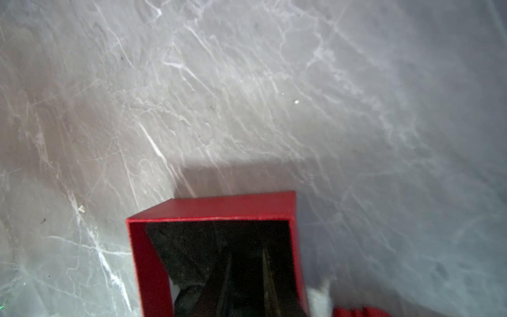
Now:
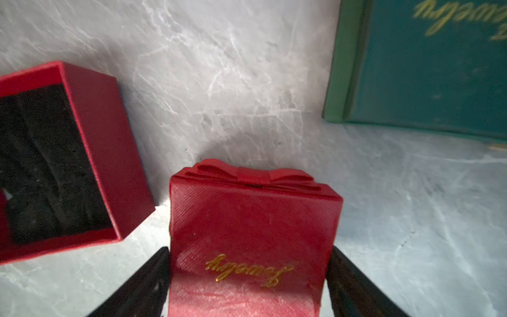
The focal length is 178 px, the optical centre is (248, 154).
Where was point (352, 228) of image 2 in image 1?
out of view
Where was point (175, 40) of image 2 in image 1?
[416, 165]
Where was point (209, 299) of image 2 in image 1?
out of view
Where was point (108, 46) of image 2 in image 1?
[318, 157]
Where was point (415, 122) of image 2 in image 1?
out of view
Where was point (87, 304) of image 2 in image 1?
out of view
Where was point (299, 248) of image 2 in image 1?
out of view
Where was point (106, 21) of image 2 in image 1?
[324, 130]
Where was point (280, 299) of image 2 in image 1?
out of view
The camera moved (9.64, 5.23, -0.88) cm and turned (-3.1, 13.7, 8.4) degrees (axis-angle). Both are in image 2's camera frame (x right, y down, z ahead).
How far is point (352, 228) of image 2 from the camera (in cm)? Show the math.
In image 1: out of view, so can't triangulate
Estimated depth ≈ 11.7 cm
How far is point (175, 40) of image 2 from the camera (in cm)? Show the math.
In image 1: (416, 165)
Lens distortion: small, but non-square pixels can throw off triangulation
Estimated depth ≈ 10.4 cm
